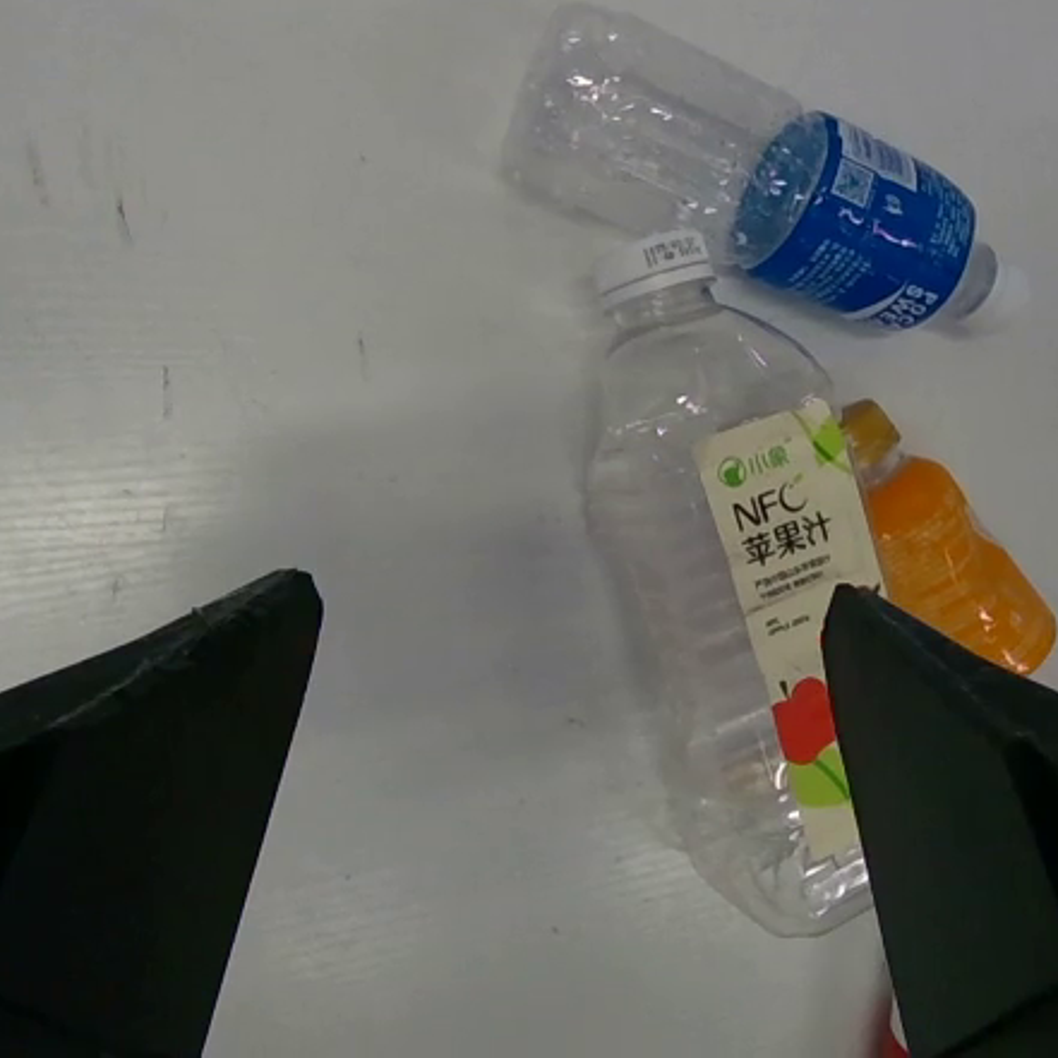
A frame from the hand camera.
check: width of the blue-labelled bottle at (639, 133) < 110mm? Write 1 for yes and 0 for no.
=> 1
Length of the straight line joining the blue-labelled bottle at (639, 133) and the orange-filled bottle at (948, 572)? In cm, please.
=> Looks like 18.9cm.
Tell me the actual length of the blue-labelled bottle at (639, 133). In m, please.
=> close to 0.210m
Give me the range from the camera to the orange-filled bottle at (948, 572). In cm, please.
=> The camera is 34.1cm from the orange-filled bottle at (948, 572).
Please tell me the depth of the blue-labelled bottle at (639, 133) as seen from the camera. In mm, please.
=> Around 312mm.
